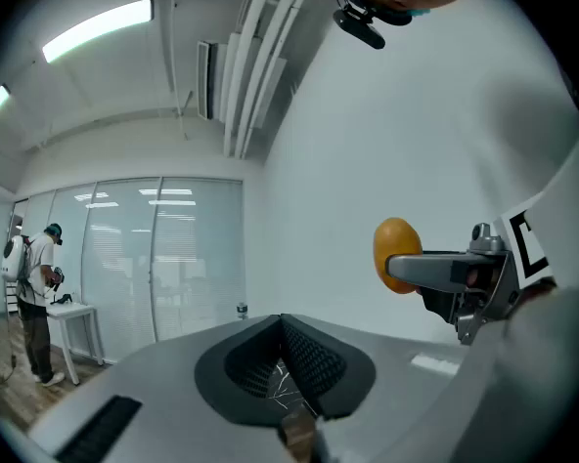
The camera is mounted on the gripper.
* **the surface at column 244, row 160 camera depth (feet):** 7
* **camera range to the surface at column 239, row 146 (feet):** 6
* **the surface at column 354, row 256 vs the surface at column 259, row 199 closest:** surface at column 354, row 256
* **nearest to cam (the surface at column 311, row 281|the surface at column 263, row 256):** surface at column 311, row 281
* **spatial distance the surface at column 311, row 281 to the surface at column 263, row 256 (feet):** 3
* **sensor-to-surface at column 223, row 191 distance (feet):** 6
